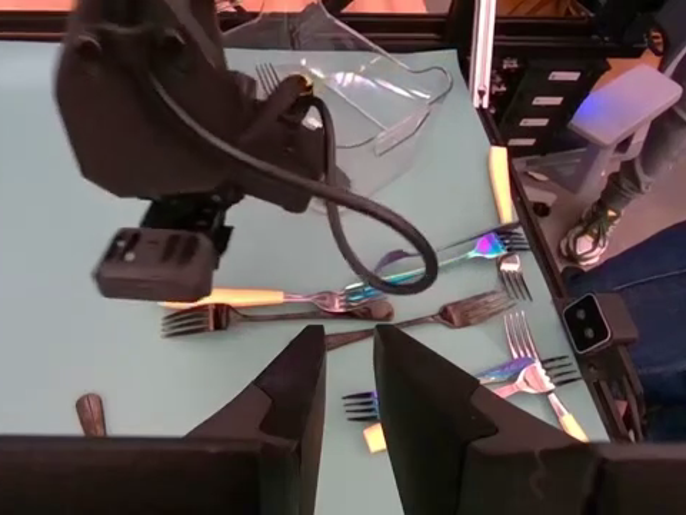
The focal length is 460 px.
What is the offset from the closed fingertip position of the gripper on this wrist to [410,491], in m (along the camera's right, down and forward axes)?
(0.011, 0.020, -0.030)

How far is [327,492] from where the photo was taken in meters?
0.34

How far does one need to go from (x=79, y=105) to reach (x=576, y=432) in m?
0.41

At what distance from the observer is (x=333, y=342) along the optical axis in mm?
400

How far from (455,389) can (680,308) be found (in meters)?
0.64

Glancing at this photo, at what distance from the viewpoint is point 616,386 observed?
15.76 inches

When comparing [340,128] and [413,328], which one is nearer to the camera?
[413,328]

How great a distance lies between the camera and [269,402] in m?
0.07

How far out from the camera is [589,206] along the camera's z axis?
1726 mm

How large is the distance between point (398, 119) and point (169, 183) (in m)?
0.44

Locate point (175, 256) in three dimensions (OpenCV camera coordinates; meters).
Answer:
(-0.082, 0.000, 0.218)

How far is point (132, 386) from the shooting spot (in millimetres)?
359

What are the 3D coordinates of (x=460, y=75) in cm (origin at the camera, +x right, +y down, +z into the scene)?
(15.5, -24.2, 62.9)

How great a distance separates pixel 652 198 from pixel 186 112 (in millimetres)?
1972

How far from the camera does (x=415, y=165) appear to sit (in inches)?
20.92

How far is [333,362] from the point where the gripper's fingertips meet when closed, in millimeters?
291

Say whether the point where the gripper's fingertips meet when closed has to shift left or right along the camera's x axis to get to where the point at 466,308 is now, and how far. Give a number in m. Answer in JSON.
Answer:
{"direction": "right", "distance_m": 0.111}

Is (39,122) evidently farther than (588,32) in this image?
No

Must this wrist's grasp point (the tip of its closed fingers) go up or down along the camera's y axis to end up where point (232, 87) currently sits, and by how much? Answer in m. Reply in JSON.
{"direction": "up", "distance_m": 0.079}

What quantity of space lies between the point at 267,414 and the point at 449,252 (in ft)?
1.39

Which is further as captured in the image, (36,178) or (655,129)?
(655,129)

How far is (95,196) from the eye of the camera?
0.45m

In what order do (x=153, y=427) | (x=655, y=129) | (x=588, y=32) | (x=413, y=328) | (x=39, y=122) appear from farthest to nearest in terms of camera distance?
(x=655, y=129), (x=588, y=32), (x=39, y=122), (x=413, y=328), (x=153, y=427)

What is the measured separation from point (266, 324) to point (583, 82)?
2.029 ft

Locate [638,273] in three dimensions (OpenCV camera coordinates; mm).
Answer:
(380, 21, 628)

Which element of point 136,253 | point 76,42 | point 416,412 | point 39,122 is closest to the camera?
point 416,412

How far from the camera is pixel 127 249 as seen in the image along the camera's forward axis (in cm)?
22.0
